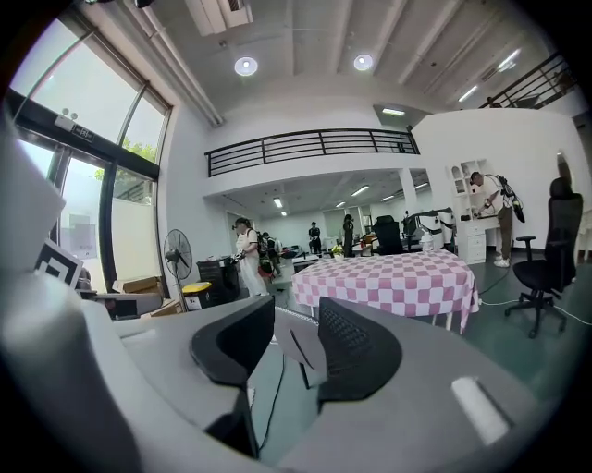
Query: how far behind the surface at column 177, row 176, depth-wise, is the surface at column 389, row 152 in centimetres? Round it. Reply in plain English.
Result: The surface at column 389, row 152 is farther by 86cm.
Query: Would you say the surface at column 271, row 156 or the surface at column 292, row 297 is farther from the camera? Reply in plain English.
Result: The more distant is the surface at column 271, row 156.
Query: Give me the range from the camera to the surface at column 213, row 253. [centimetres] Round it. Reply in plain English.
Result: Estimated at 315cm.
Query: Could you check if the surface at column 207, row 236 is closer to the camera than 200cm? True or false?
Result: False.
